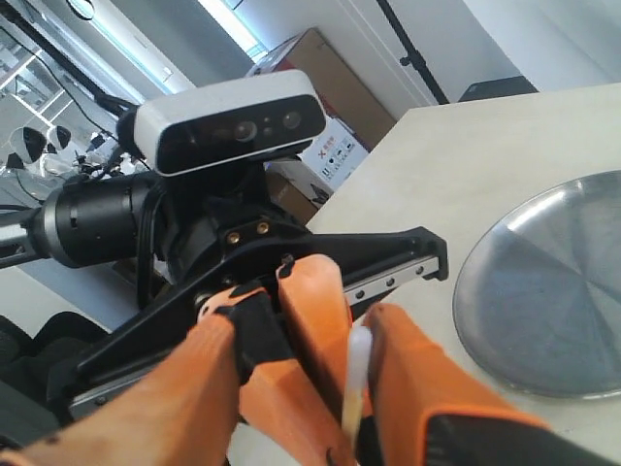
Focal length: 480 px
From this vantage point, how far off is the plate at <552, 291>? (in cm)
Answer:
Around 48.1 cm.
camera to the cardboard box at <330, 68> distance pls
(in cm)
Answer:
Around 245.4 cm.
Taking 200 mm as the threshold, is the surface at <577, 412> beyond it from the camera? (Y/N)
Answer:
Y.
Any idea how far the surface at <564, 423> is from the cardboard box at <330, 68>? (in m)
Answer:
Around 2.256 m.
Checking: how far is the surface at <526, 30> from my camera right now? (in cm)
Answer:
Around 81.5 cm.
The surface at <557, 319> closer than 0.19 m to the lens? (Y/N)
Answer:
N.
